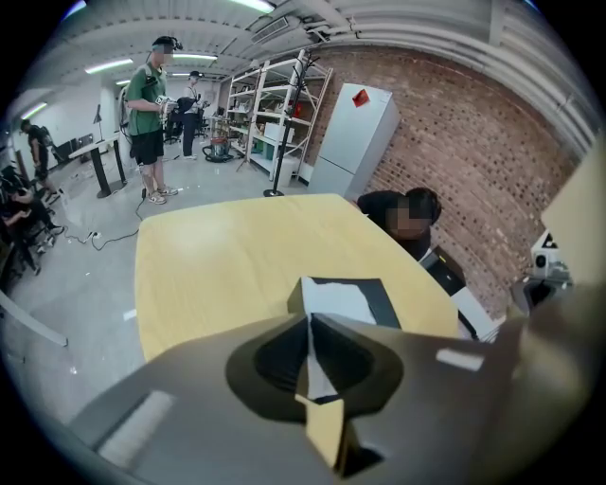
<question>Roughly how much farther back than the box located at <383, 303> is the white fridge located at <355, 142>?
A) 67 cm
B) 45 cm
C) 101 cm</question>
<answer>C</answer>
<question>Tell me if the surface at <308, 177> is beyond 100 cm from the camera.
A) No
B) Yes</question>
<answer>B</answer>
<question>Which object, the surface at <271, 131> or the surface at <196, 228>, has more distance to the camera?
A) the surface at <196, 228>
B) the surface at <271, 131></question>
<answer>B</answer>
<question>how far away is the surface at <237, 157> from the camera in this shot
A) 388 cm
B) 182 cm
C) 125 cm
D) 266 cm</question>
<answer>D</answer>
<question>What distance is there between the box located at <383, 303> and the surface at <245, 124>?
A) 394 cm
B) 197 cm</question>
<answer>A</answer>
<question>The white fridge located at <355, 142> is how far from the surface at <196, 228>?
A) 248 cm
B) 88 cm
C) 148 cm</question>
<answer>C</answer>
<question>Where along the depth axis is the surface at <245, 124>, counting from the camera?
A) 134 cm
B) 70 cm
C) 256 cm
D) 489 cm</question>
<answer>C</answer>
